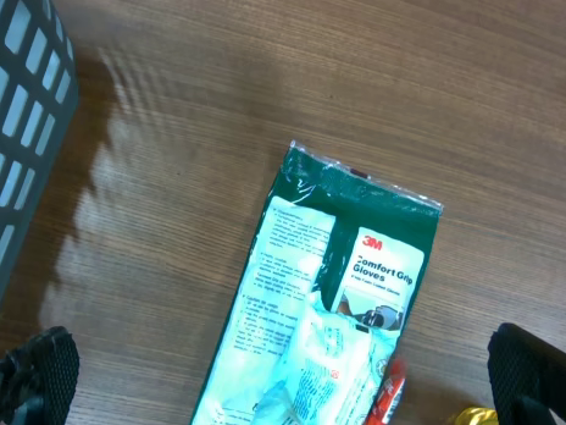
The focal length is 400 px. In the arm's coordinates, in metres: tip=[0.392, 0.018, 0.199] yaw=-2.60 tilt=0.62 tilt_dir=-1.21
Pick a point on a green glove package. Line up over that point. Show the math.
Green glove package: pixel (340, 246)
Going straight down, the gripper lands at: (248, 294)
Error right in the image ≈ 0.069 m
Error up in the image ≈ 0.035 m
Image right, in the arm's axes = (cos(yaw), sin(yaw)) = (cos(-2.60), sin(-2.60)) = (-0.857, -0.516)
Image up, in the arm's axes = (-sin(yaw), cos(yaw)) = (0.516, -0.857)
Move = error right * image right + error up * image up = 0.069 * (-0.857, -0.516) + 0.035 * (0.516, -0.857) = (-0.041, -0.066) m
New position = tip + move = (0.392, 0.018) + (-0.041, -0.066) = (0.351, -0.048) m
Distance to move = sqrt((-0.041)^2 + (-0.066)^2) = 0.078 m
Already lined up (within 0.02 m)? 0.078 >= 0.02, so no
